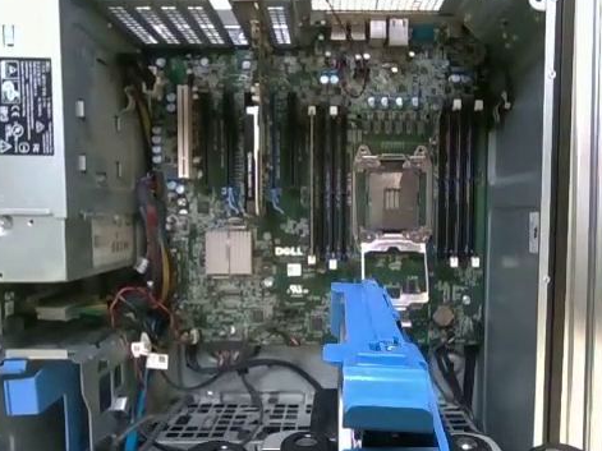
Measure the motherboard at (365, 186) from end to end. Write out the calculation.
Physical size ≈ 30.8 cm
Opposite edges: (165, 190), (483, 185)
Apparent size = sqrt((483 - 165)^2 + (190 - 185)^2) = 318 px
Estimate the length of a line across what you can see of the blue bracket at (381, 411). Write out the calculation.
Physical size ≈ 2.1 cm
Opposite edges: (342, 417), (437, 404)
Apparent size = sqrt((437 - 342)^2 + (417 - 404)^2) = 96 px
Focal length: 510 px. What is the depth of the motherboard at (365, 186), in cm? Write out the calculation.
Distance = focal length * physical size / apparent size = 510 * 30.8 / 318 = 49.4 cm
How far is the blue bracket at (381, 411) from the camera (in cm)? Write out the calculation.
Distance = focal length * physical size / apparent size = 510 * 2.1 / 96 = 11.2 cm
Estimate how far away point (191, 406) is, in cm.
50.5
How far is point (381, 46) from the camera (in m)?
0.476
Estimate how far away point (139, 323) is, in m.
0.452
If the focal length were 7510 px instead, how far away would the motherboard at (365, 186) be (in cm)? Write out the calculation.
Distance = focal length * physical size / apparent size = 7510 * 30.8 / 318 = 727.4 cm
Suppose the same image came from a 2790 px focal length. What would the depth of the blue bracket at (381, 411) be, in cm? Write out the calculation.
Distance = focal length * physical size / apparent size = 2790 * 2.1 / 96 = 61.0 cm
